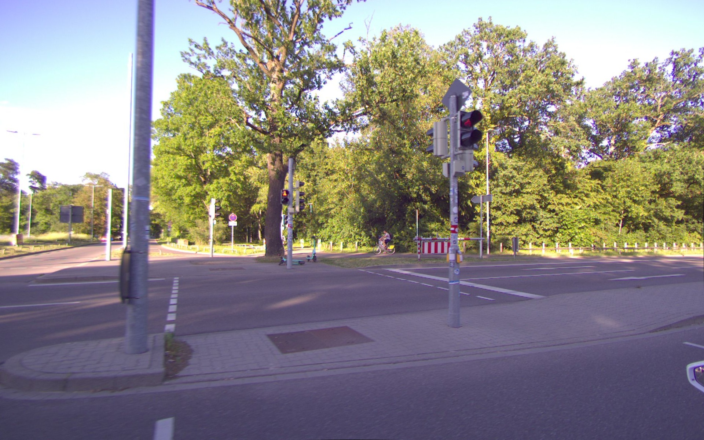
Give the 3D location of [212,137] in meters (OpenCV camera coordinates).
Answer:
(-16.26, -9.39, 41.35)

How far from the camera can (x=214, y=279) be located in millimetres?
10333

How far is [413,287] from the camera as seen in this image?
370 inches

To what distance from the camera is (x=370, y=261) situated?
15655mm

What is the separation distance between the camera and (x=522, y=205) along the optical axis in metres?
39.2

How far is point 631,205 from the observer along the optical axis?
3804 centimetres

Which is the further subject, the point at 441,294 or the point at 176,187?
the point at 176,187

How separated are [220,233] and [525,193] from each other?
113ft

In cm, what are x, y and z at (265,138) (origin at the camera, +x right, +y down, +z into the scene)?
(-424, -384, 1720)

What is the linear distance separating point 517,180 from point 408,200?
1276 centimetres

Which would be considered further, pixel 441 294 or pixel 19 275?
pixel 19 275

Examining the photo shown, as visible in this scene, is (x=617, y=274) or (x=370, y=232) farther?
(x=370, y=232)

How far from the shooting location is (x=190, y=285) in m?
9.13

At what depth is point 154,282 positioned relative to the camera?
957 centimetres

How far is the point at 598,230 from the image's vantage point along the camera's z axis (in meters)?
35.9

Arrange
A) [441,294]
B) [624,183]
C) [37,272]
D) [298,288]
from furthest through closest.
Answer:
1. [624,183]
2. [37,272]
3. [298,288]
4. [441,294]

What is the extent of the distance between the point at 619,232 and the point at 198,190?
47.1 metres

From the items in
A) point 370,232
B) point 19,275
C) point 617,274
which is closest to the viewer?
point 19,275

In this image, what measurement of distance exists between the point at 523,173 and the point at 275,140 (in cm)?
2781

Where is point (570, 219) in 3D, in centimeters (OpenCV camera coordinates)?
(2097, -27, 3502)

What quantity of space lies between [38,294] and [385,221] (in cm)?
2671

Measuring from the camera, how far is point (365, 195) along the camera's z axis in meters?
30.5

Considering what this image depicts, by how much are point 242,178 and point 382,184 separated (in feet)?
77.8
